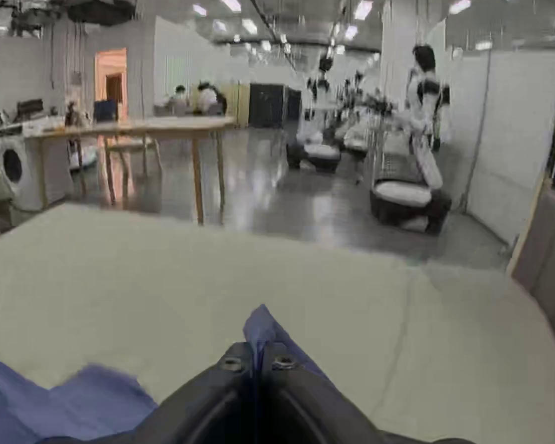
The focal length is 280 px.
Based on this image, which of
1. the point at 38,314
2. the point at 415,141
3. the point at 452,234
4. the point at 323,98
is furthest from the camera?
the point at 323,98

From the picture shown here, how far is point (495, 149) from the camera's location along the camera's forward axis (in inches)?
87.84

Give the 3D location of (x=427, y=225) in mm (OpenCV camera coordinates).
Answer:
(1245, 25, 2146)

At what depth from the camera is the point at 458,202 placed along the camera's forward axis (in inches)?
112.76

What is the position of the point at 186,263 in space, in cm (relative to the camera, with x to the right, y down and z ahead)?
(-28.6, 13.0, 85.1)

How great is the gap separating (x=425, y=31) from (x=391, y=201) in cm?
447.1

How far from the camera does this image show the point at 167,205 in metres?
2.611

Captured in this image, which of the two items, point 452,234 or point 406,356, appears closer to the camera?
point 406,356

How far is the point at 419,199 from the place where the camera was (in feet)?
7.092

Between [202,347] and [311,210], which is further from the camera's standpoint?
[311,210]

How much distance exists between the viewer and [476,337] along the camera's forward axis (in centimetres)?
61.3

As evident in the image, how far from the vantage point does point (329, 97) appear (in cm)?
333.6

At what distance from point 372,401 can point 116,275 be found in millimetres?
745

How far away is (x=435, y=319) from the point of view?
2.273ft

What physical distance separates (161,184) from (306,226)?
1.966 metres

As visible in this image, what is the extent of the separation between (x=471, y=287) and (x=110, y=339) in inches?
43.83

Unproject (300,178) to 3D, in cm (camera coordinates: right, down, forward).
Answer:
(32.5, -61.5, 393.3)

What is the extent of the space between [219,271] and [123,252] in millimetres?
353

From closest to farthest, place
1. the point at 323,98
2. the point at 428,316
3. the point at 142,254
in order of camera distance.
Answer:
the point at 428,316, the point at 142,254, the point at 323,98

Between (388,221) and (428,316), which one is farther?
(388,221)

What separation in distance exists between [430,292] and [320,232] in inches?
58.67

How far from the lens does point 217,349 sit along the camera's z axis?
552 millimetres

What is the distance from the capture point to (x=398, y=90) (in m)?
4.758
